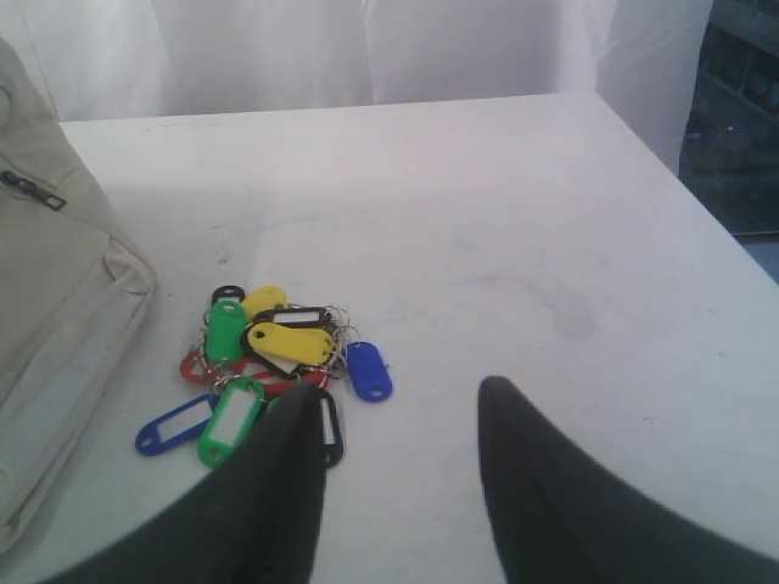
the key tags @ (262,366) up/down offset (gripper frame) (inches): down 3.9
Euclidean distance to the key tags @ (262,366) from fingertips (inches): 9.3
